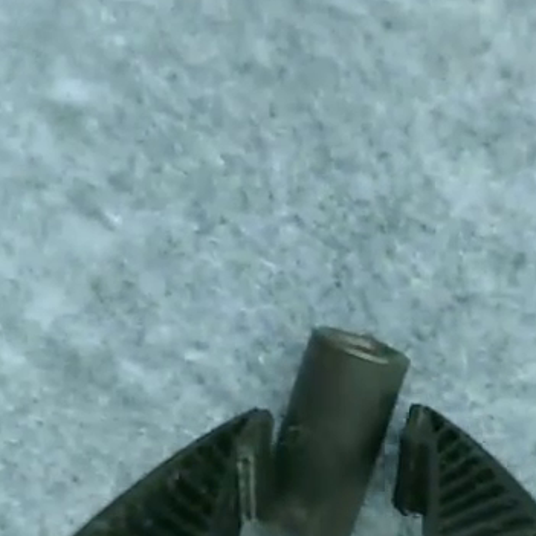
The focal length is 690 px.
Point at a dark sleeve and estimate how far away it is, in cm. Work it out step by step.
Location: (344, 373)
Edges: (282, 419), (379, 452)
Size in pixels = sqrt((379 - 282)^2 + (452 - 419)^2) = 102 px
Real size: about 1.7 cm
Distance = focal length * real size / size in pixels = 690 * 1.7 / 102 = 11.5 cm
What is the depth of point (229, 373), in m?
0.131
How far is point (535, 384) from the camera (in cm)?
12.4
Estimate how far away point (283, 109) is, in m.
0.125
